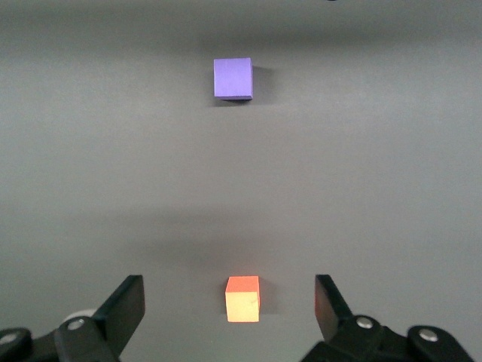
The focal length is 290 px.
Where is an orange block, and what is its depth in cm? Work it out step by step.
Position in the image: (242, 299)
Edge pixels: (242, 276), (242, 322)
Span in pixels = 322 − 276 = 46 px
Actual span ≈ 8.5 cm
Distance = focal length × actual span / span in pixels = 290 × 8.5 / 46 = 53.6 cm
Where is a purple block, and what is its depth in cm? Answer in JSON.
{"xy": [233, 77], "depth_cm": 48.3}
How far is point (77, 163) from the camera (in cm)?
59.0
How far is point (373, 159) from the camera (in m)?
0.542
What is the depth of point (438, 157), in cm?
53.2
